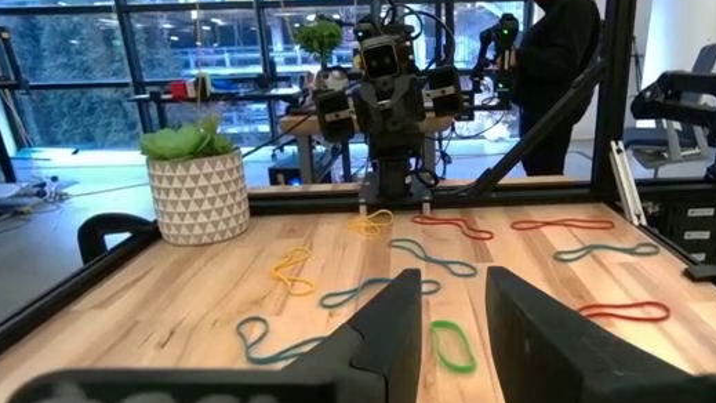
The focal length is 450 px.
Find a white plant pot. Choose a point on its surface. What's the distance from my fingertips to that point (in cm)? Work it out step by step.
Where the fingertips would meet: at (458, 288), depth: about 11.0 cm
White plant pot: at (197, 185), depth: about 62.9 cm
Forward = object depth - fingertip depth = 62.9 - 11.0 = 51.9 cm
Right of the fingertips: about -31.9 cm
Down from the fingertips: about -5.4 cm
Distance = sqrt(forward^2 + right^2 + down^2) = sqrt(51.9^2 + (-31.9)^2 + (-5.4)^2) = 61.2 cm
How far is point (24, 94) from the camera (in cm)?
383.2
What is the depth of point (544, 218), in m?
0.715
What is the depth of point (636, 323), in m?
0.430
